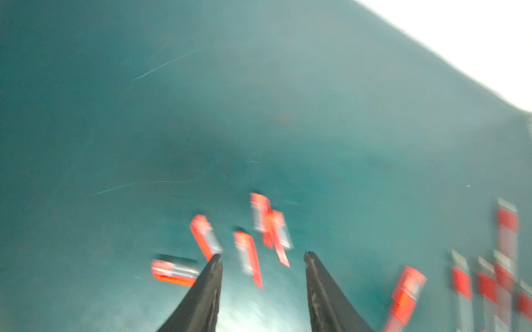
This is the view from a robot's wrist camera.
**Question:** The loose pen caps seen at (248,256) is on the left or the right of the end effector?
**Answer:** It's left for the loose pen caps seen at (248,256).

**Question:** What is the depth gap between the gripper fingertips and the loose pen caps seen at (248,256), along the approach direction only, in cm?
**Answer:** About 6.2 cm, forward only.

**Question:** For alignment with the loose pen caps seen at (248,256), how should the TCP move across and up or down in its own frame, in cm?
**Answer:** To line the gripper up with the loose pen caps seen at (248,256) in its own frame, it should move 1.5 cm left and 7.5 cm down.

